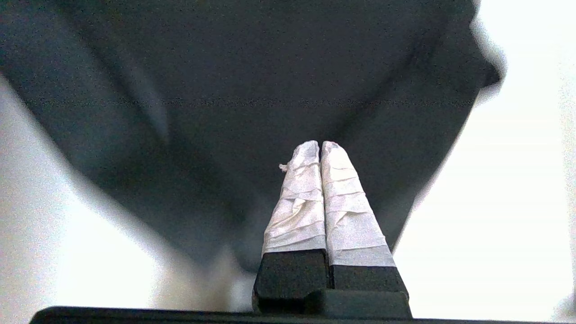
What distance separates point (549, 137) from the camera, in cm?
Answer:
It's 42.1 cm away.
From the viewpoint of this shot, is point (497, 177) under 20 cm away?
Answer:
No
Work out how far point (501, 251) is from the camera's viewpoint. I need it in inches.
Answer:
The depth is 13.6 in.
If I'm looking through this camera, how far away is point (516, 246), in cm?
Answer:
Roughly 35.9 cm from the viewpoint.
